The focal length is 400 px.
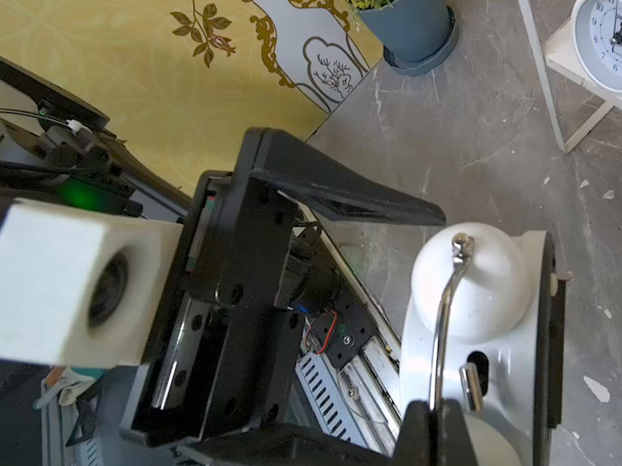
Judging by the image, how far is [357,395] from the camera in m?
0.485

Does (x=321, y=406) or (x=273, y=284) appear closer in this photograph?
(x=273, y=284)

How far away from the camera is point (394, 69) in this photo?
62.2 centimetres

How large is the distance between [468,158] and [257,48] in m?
0.393

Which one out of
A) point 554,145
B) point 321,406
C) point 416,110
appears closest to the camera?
point 554,145

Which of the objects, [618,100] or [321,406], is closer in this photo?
[618,100]

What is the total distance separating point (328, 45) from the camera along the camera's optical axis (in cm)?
71.4

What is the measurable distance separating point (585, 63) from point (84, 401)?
0.892 metres

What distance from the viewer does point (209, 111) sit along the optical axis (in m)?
0.714

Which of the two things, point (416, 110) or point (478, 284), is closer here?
point (478, 284)

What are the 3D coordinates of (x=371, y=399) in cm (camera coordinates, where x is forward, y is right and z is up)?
(47.2, 7.3, -17.6)

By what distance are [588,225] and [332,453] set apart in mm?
365

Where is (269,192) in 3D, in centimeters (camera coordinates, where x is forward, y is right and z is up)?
(18.0, -1.5, 1.7)

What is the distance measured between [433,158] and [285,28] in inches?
13.25

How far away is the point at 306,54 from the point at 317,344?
459 mm

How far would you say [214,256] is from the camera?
0.168 meters

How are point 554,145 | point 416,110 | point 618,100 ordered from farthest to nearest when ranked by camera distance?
point 416,110 → point 554,145 → point 618,100

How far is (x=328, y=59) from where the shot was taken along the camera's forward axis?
72.8cm

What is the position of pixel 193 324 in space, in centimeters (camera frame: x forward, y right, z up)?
(17.6, -4.1, -3.2)

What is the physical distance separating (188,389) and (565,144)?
1.459ft

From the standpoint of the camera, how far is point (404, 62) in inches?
24.01

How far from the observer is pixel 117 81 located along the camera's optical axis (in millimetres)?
641

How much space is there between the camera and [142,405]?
17.5 centimetres
